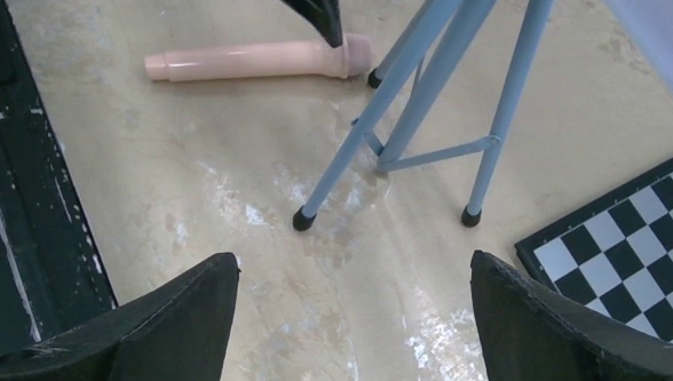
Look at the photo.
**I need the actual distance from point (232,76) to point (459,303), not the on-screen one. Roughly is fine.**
330 millimeters or so.

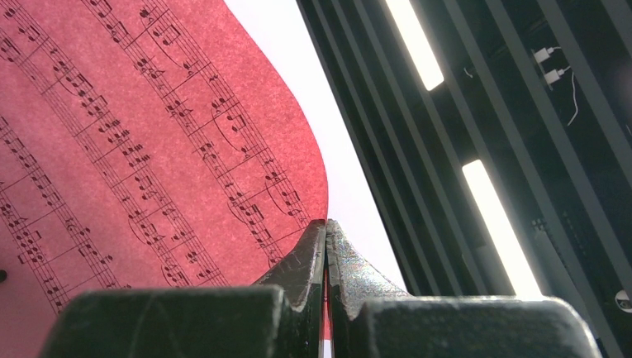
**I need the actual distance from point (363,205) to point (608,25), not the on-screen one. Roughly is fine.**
942 millimeters or so.

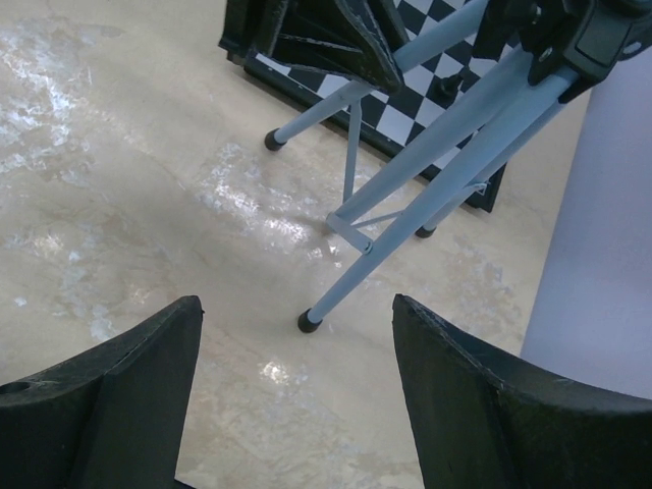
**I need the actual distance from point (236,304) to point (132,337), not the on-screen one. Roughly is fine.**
308 millimeters or so.

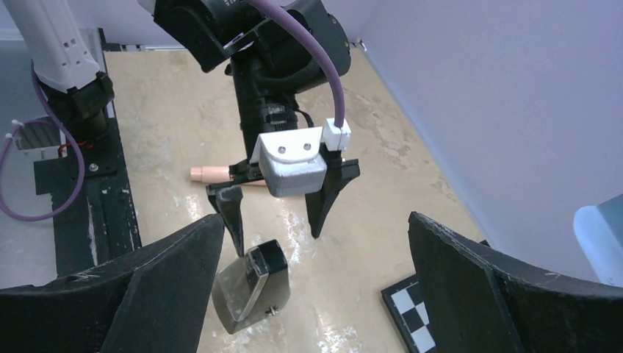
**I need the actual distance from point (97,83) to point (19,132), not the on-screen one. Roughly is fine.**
196 millimeters or so.

